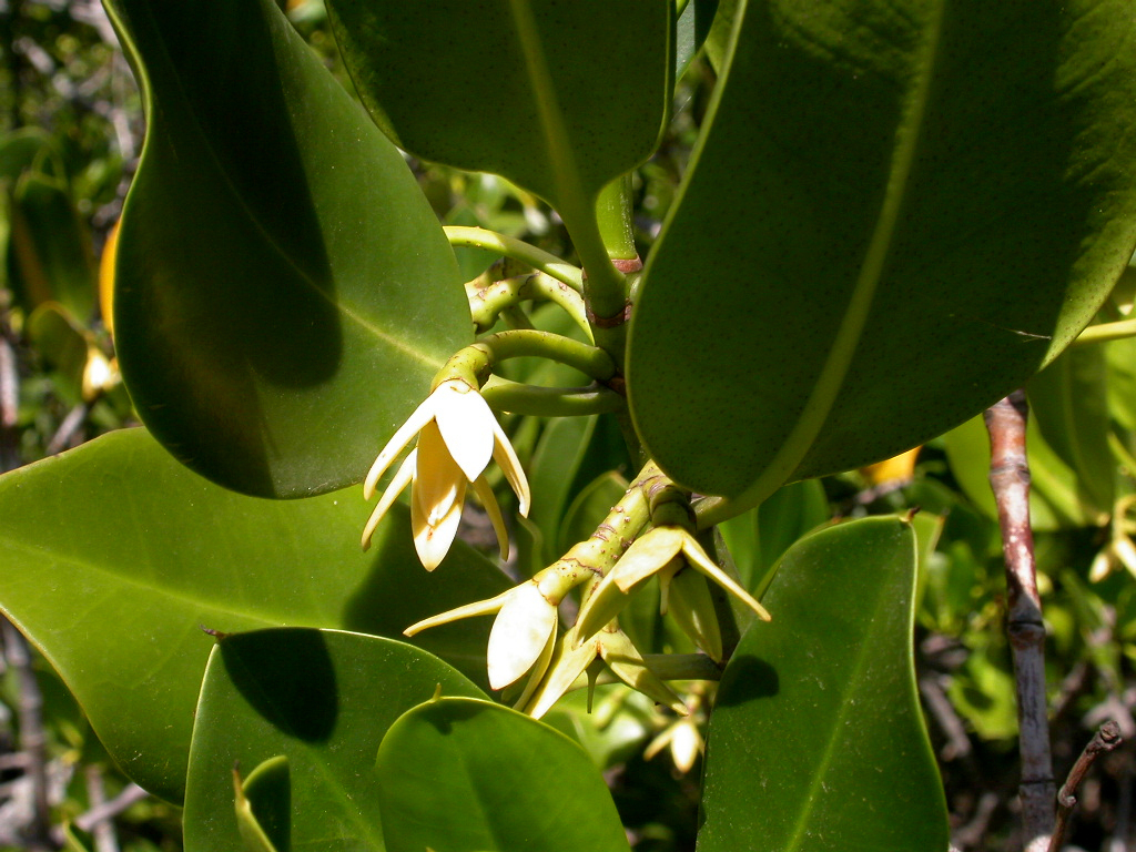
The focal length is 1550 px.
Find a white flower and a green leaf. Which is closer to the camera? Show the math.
White flower: pixel (446, 469), depth ~ 16.1 cm
Green leaf: pixel (1078, 423), depth ~ 25.4 cm
Depths: 16.1 < 25.4
Closer: white flower
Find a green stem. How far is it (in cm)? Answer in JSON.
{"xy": [525, 346], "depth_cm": 17.2}
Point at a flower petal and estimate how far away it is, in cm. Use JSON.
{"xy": [519, 634], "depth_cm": 15.7}
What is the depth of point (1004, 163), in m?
0.14
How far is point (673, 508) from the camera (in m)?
0.16
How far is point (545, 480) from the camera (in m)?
0.27
